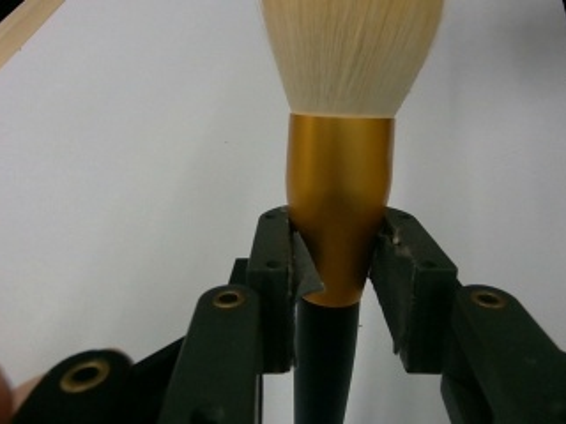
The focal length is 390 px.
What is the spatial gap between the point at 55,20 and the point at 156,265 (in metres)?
0.338

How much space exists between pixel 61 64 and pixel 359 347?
0.366 metres

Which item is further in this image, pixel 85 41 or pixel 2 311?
pixel 85 41

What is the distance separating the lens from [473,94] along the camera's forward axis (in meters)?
0.283

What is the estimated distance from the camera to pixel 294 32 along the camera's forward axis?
7.4 cm

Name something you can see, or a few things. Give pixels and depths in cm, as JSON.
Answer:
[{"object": "makeup brush", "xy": [338, 177], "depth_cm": 8.1}]

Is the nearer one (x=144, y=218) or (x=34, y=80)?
(x=144, y=218)

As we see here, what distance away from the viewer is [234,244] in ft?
0.777

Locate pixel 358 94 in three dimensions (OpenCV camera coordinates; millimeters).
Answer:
(15, -24, 77)

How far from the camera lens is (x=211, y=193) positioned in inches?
10.29

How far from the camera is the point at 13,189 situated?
286mm

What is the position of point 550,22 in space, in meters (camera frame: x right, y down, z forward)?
(0.232, -0.165, 0.318)

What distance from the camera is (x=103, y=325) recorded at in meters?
0.219

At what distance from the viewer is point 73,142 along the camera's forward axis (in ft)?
1.008

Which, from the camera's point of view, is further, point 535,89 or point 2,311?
point 535,89

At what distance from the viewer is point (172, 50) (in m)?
0.360

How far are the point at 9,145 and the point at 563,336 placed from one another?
1.302 feet

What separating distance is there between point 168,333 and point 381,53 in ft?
0.611
